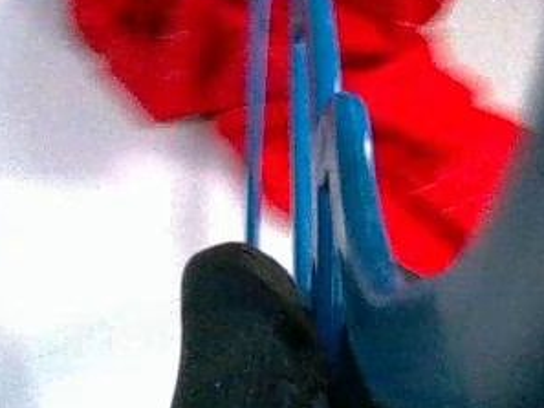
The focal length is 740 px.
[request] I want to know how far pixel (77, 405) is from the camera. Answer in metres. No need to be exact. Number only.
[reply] 0.19
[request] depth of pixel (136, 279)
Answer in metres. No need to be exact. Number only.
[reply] 0.23
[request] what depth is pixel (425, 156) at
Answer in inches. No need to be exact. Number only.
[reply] 13
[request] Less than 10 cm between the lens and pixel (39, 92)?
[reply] no
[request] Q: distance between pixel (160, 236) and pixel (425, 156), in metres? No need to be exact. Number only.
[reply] 0.13
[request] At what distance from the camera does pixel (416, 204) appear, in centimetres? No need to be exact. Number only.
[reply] 32
